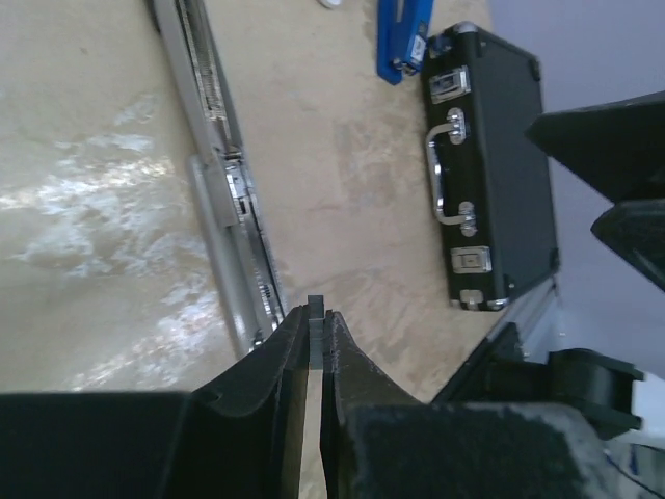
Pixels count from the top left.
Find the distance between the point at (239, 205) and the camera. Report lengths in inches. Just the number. 9.6
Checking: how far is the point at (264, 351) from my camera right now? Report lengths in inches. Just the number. 4.0
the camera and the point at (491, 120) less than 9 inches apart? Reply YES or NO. NO
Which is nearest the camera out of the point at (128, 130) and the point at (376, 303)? point at (128, 130)
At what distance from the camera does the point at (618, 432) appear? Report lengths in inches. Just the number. 14.9
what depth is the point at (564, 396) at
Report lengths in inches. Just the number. 15.8
